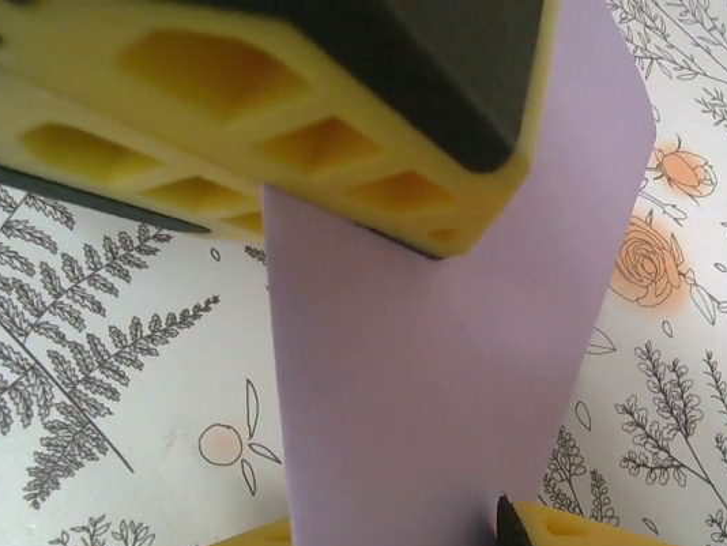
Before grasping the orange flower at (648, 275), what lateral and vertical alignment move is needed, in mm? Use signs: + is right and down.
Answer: [62, -23]
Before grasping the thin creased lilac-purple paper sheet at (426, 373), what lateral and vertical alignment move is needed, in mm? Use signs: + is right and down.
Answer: [0, -27]
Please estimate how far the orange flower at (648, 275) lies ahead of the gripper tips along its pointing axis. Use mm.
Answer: 68
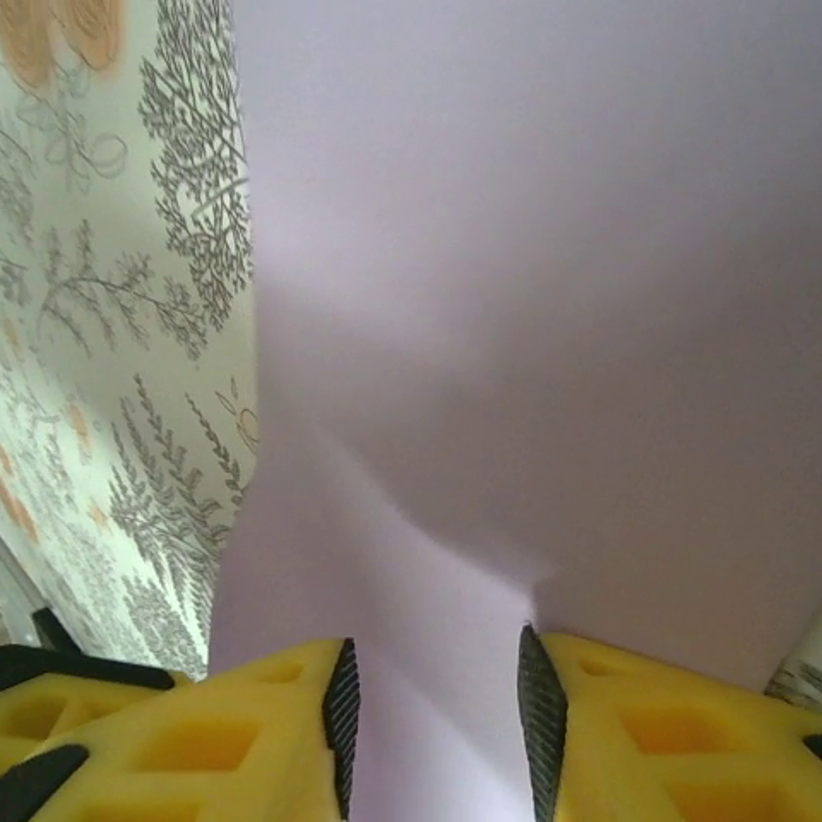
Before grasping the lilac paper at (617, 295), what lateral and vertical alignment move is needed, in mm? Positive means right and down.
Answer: [18, -53]
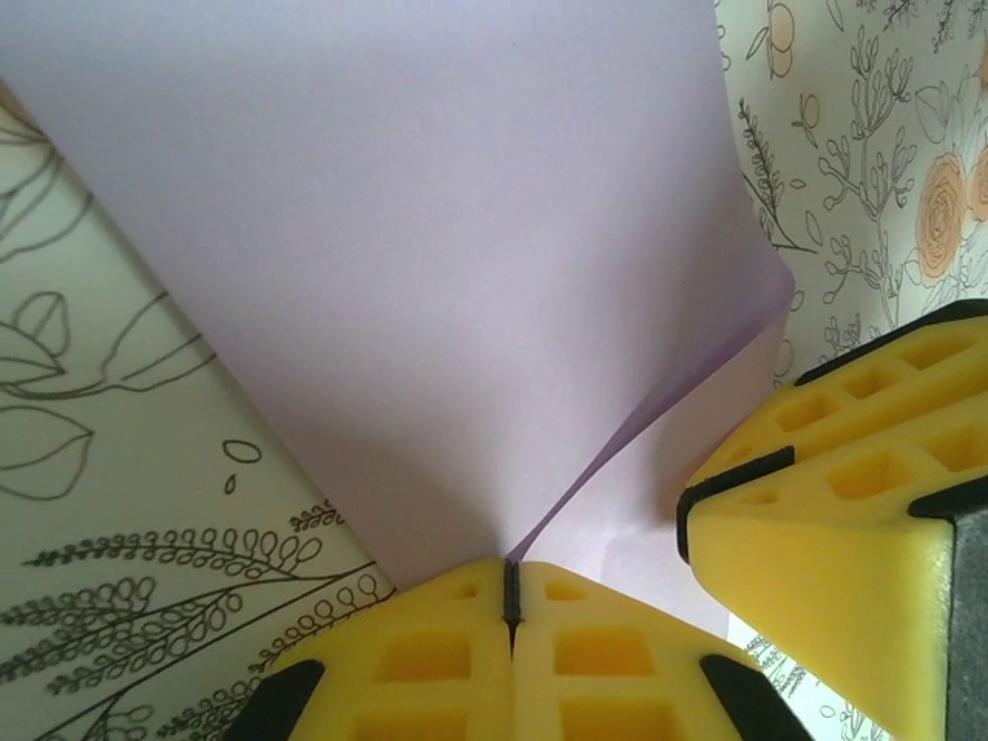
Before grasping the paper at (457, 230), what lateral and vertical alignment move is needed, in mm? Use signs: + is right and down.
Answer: [-7, -53]
